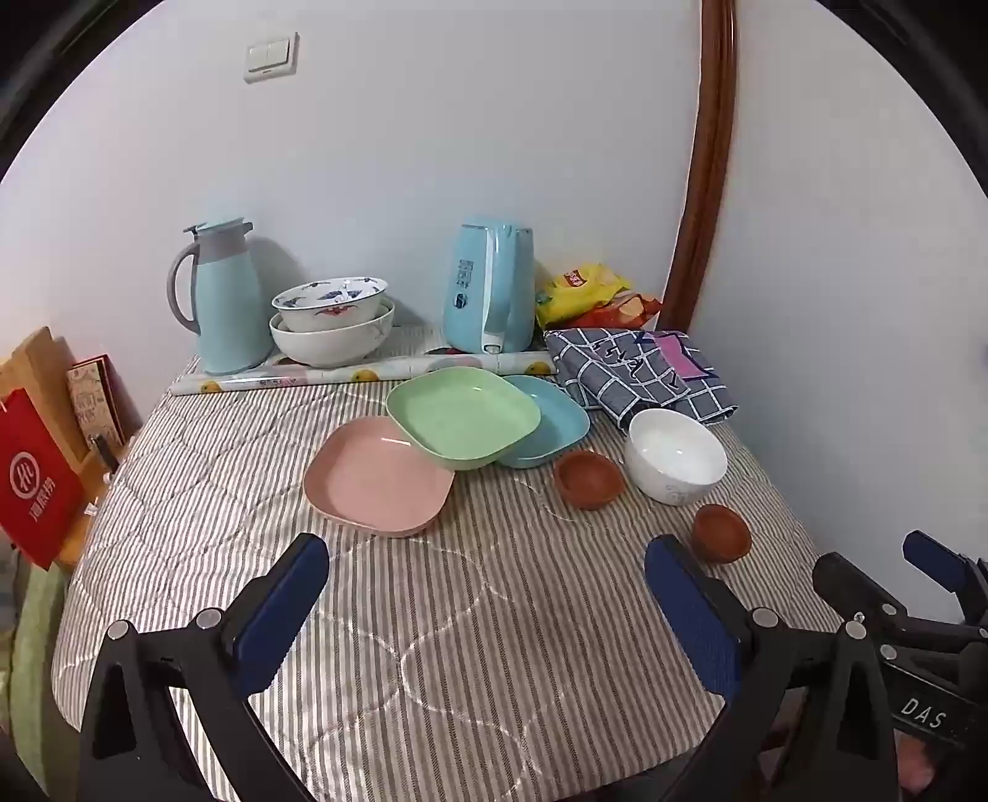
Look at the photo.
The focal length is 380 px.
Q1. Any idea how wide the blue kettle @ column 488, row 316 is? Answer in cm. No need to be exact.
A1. 13 cm or so.

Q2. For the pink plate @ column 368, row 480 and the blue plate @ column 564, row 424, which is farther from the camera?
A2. That's the blue plate.

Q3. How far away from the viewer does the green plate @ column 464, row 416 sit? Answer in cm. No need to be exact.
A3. 42 cm or so.

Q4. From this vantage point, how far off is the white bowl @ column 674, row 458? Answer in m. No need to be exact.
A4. It's 0.41 m away.

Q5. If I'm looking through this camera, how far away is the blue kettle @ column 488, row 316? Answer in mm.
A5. 488 mm, roughly.

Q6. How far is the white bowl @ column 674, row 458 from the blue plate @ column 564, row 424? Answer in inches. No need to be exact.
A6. Looks like 6 in.

